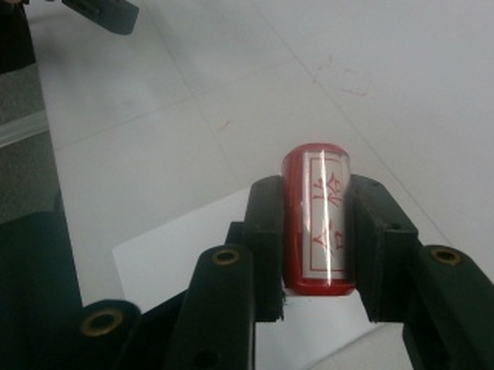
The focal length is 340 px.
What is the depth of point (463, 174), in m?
0.217
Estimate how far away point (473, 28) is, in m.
0.292
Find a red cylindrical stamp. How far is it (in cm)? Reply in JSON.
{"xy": [318, 265], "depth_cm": 8.9}
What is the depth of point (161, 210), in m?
0.210
